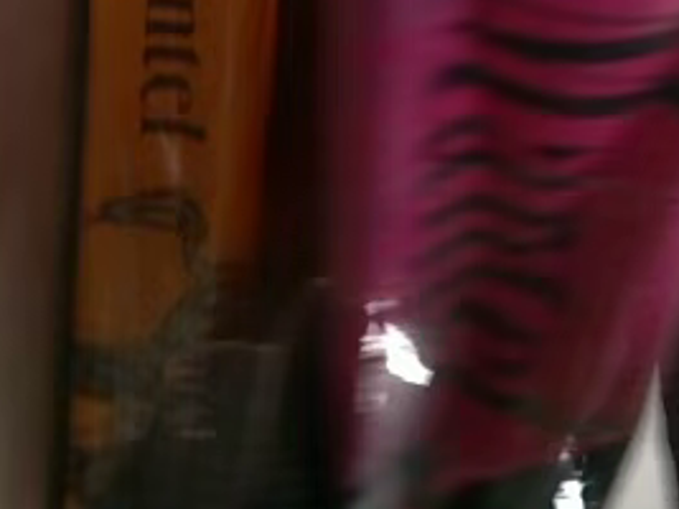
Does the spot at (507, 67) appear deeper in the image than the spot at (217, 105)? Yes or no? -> No
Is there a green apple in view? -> No, there's no green apple in view.
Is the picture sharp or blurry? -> blurry
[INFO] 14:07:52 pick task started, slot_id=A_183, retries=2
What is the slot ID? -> A_183
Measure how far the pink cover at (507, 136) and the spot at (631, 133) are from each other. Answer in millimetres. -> Best guess: 8 millimetres.
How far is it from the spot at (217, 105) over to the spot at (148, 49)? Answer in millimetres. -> 8 millimetres
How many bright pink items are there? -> one
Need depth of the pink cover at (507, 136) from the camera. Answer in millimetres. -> That's 62 millimetres.
